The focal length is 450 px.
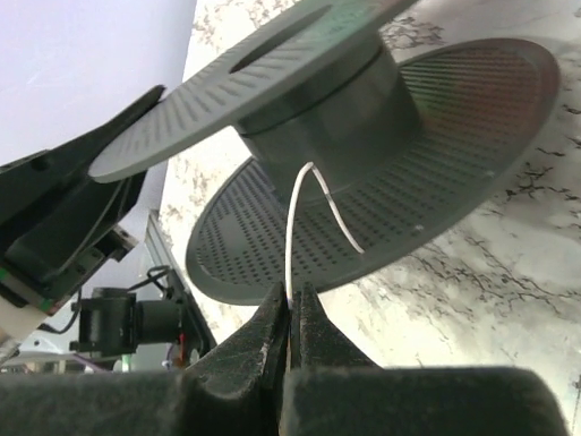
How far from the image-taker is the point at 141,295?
0.79m

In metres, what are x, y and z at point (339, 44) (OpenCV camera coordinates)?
(0.014, -0.049, 0.125)

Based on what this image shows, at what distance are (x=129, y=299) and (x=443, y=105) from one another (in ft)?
1.69

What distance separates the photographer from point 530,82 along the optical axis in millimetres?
172

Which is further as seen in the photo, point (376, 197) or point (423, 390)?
point (376, 197)

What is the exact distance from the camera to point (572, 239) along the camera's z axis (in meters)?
0.19

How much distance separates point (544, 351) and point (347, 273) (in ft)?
0.39

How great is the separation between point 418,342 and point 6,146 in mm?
727

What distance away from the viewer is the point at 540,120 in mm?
149

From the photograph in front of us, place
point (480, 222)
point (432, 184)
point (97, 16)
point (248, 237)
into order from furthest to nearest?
point (97, 16) > point (480, 222) > point (248, 237) > point (432, 184)

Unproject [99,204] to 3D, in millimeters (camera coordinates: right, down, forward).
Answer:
(-97, -7, 230)

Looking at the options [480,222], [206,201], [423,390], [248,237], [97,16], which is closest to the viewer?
[423,390]

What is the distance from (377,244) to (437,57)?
14.6 centimetres

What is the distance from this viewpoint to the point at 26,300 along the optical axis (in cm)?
20.5

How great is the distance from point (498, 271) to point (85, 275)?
0.21 meters

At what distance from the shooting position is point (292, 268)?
0.17 meters

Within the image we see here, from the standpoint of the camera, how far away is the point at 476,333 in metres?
0.23

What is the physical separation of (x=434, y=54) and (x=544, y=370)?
0.583 ft

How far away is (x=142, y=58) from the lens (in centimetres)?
75.6

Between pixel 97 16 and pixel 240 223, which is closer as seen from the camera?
pixel 240 223

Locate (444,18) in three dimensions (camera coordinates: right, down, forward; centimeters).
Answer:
(9.4, -12.2, 26.8)

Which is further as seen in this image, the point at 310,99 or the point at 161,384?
the point at 310,99

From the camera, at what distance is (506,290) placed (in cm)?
21.9
